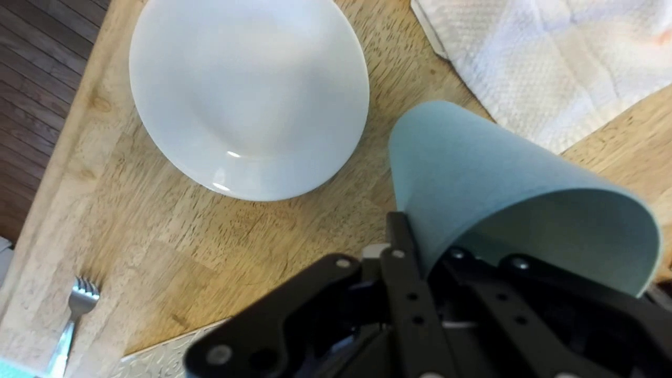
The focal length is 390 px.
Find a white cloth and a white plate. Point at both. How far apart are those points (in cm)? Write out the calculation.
White cloth: at (556, 68), depth: about 27.4 cm
White plate: at (252, 100), depth: about 29.8 cm
Difference in the image plane: about 22.2 cm
Depth difference = 29.8 - 27.4 = 2.4 cm
Straight-line distance = sqrt(difference in the image plane^2 + depth difference^2) = sqrt(22.2^2 + 2.4^2) = 22.3 cm
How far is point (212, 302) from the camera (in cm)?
39.9
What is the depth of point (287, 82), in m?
0.290
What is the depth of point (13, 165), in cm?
144.5
